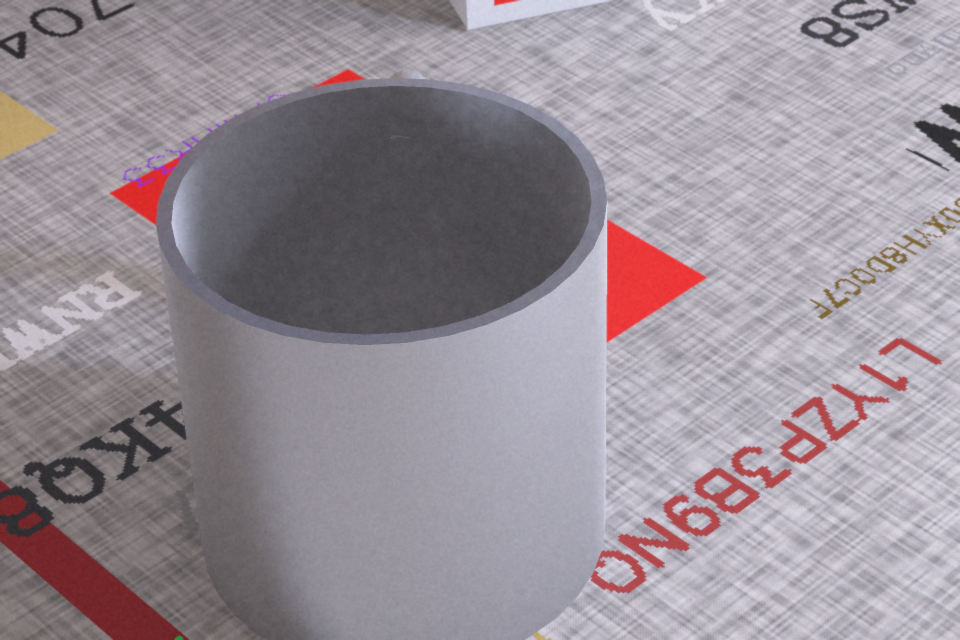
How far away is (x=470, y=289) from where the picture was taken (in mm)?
519

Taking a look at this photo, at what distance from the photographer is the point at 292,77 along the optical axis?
2.133ft

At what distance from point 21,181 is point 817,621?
0.249 meters

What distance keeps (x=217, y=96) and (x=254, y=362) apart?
22.3cm

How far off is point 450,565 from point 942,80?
24.9 cm

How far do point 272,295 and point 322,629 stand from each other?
7.8cm

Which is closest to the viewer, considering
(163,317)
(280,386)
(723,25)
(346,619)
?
(280,386)

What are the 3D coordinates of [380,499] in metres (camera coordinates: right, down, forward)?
(-0.019, 0.034, 0.447)

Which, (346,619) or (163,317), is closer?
(346,619)

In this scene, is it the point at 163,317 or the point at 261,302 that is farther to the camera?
the point at 163,317

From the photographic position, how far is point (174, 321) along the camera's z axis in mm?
455

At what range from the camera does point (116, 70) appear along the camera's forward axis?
25.81 inches

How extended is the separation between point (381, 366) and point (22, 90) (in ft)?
0.844

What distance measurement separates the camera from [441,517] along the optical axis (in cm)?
45.2

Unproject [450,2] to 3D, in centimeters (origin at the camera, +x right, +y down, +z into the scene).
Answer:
(-0.8, -9.1, 67.7)

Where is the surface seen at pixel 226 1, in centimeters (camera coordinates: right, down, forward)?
(-7.3, -9.2, 68.2)

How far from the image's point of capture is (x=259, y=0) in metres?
0.682

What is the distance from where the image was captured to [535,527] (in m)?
0.467

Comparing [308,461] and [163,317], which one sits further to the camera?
[163,317]

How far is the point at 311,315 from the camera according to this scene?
0.521 m

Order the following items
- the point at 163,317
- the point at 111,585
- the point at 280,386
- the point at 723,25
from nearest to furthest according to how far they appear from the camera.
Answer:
the point at 280,386 → the point at 111,585 → the point at 163,317 → the point at 723,25

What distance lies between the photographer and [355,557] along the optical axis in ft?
1.502

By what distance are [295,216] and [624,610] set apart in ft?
0.355
